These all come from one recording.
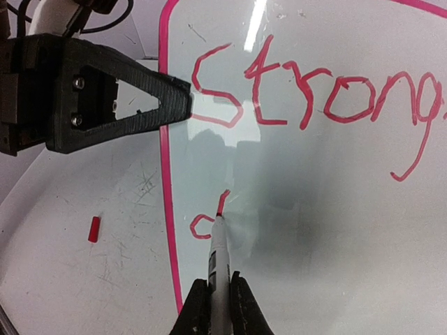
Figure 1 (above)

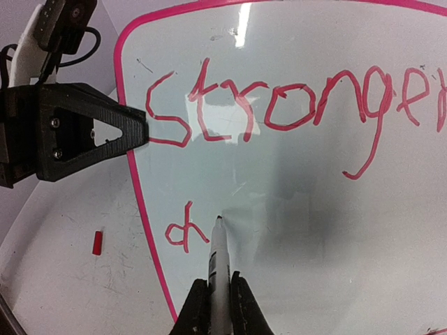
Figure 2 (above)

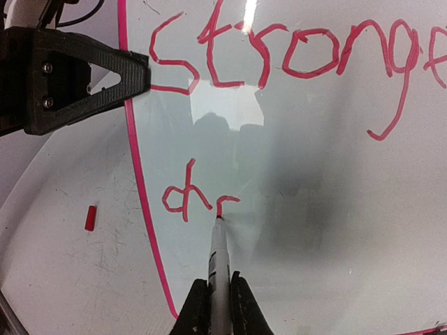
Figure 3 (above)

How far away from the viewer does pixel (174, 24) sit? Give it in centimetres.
~11.2 cm
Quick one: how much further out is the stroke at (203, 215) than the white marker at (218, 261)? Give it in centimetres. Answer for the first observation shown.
~4.9 cm
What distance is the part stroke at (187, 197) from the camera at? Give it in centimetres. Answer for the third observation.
~14.9 cm
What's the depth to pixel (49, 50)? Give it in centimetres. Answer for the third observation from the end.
~9.5 cm
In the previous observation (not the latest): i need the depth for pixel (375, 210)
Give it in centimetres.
~12.9 cm
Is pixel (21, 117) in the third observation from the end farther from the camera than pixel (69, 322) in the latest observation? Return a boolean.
false
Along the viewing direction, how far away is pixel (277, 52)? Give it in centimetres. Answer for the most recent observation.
~10.6 cm
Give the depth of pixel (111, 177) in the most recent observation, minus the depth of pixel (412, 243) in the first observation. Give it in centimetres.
26.0 cm
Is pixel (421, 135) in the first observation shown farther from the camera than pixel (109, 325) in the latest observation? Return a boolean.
false
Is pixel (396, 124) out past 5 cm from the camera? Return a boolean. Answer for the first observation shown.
true
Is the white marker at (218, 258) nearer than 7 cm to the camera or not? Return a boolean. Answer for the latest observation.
false
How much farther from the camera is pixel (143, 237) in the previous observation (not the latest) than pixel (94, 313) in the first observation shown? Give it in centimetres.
9.3 cm
